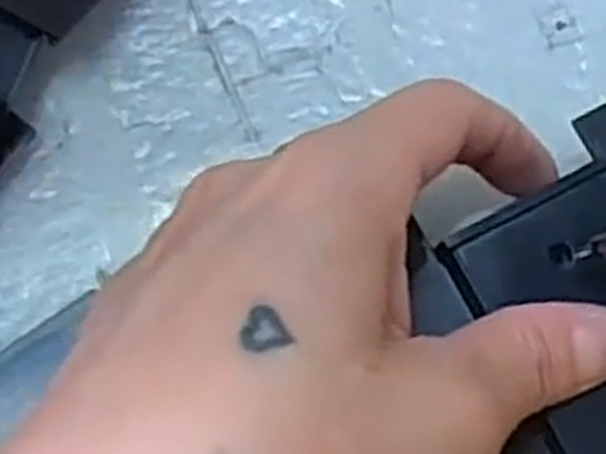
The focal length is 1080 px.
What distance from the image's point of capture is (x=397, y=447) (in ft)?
0.547

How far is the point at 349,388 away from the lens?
166mm

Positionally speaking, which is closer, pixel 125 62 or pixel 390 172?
pixel 390 172

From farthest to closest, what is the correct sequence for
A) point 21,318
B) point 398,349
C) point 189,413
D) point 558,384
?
point 21,318 → point 558,384 → point 398,349 → point 189,413

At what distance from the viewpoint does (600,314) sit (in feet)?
0.696

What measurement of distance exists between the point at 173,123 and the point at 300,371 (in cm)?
11.7

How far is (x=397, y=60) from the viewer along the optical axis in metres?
0.268

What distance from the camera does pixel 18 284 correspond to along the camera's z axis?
0.841ft

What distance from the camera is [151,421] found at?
15.8cm

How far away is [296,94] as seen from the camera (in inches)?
10.51

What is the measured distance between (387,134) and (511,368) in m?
0.047

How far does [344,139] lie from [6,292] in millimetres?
106

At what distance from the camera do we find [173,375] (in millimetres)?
163

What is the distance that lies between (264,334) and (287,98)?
0.112 m

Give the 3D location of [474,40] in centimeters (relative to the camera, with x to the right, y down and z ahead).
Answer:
(4.2, -4.6, 26.8)

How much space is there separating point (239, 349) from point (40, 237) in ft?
0.366

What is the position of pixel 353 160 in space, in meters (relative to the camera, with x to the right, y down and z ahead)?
(0.009, -0.011, 0.186)

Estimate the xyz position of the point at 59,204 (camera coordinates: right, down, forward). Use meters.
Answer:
(-0.060, -0.006, 0.263)

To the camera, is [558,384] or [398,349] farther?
[558,384]

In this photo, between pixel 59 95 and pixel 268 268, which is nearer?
pixel 268 268

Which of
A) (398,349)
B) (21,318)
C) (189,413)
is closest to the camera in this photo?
(189,413)

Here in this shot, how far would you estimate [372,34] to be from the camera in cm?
27.1
